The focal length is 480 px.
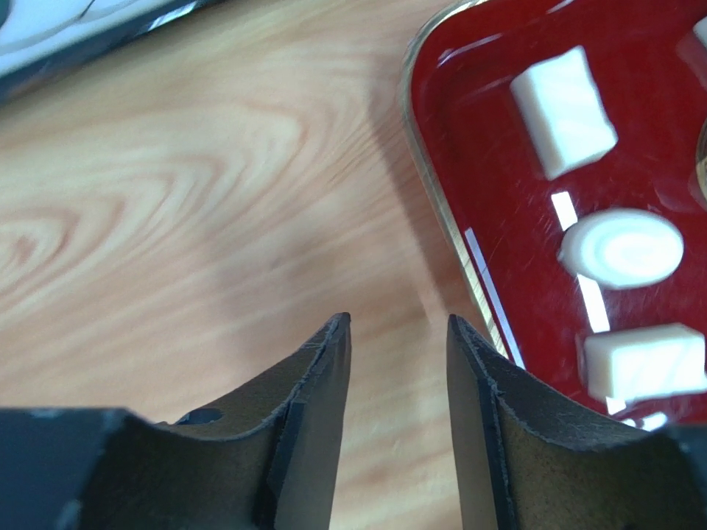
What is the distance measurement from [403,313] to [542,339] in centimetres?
5.0

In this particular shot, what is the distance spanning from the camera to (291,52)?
0.165 m

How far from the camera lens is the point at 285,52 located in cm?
16.6

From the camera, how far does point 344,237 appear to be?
0.168 m

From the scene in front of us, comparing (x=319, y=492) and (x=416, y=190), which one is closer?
(x=319, y=492)

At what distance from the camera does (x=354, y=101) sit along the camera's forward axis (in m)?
0.165

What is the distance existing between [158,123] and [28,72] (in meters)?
0.036

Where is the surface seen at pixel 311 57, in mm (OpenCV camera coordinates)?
(-14, -71, 165)

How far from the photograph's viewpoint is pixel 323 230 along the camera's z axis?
0.551 feet

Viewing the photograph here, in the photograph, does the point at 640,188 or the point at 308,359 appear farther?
the point at 640,188

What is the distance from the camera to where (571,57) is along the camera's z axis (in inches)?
5.71

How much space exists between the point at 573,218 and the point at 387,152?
2.71 inches

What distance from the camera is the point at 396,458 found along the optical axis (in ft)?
0.561

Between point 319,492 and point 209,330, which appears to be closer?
point 319,492

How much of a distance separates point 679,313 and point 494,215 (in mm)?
76

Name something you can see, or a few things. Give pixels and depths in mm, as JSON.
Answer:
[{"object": "red tray", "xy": [498, 199], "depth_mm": 162}]

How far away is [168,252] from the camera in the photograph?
17.1cm

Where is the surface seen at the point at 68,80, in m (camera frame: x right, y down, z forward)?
(-0.095, -0.062, 0.170)
